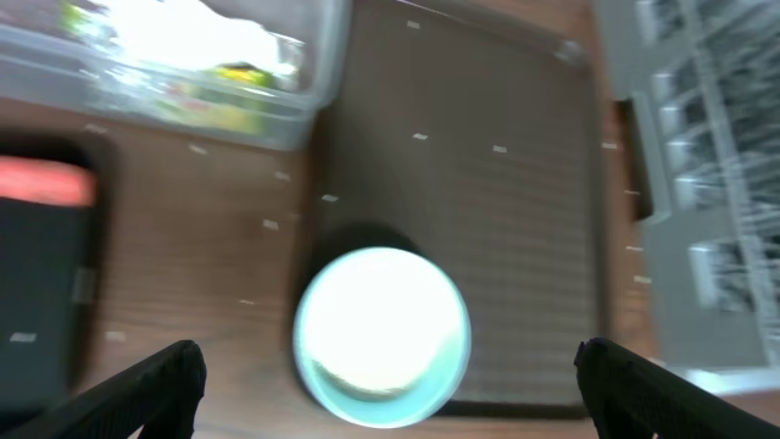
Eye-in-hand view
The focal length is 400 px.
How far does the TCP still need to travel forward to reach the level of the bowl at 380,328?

About 0.168 metres

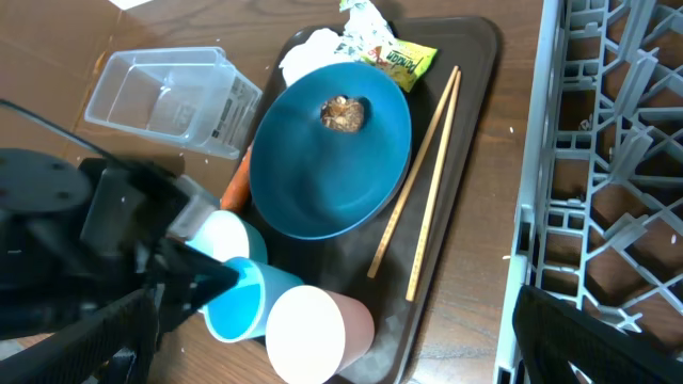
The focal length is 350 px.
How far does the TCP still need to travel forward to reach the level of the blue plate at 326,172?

About 0.314 metres

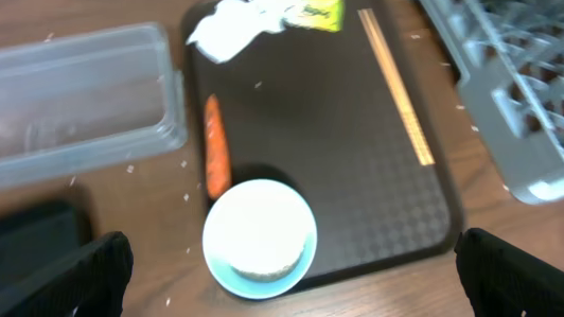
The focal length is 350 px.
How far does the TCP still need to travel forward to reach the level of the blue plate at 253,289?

About 0.180 metres

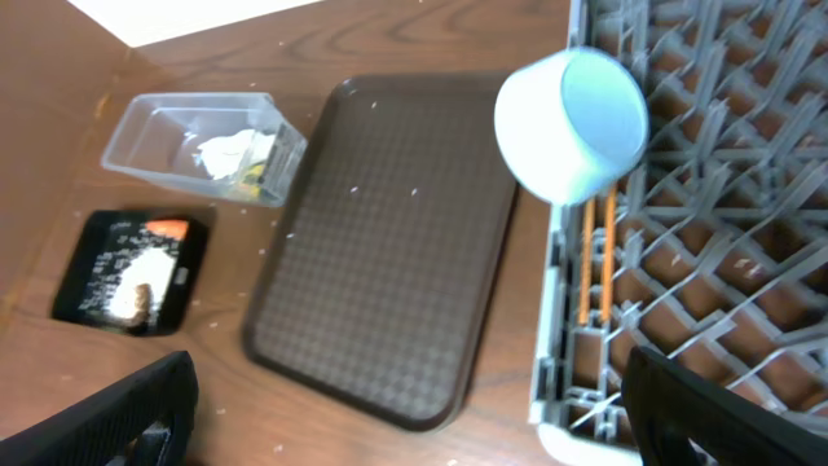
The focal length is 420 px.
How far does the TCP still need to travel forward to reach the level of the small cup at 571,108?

About 0.219 metres

